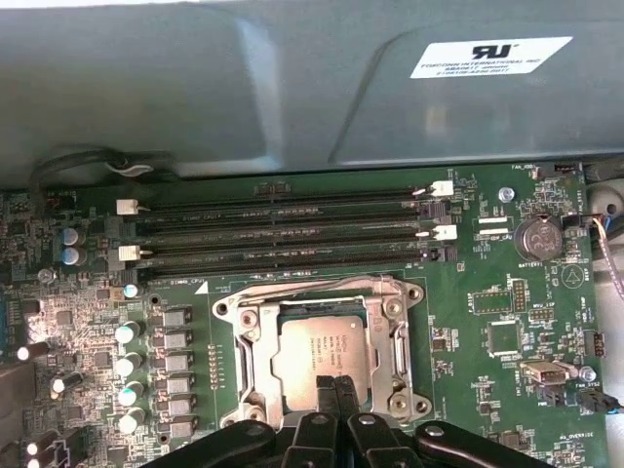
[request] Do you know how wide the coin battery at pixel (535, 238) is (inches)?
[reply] roughly 0.9 in
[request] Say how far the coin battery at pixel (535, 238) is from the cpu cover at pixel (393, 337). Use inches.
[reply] ~3.4 in
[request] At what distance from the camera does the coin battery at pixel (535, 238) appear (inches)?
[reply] Its depth is about 7.5 in.
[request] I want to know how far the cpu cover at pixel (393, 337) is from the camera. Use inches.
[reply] Approximately 7.3 in.
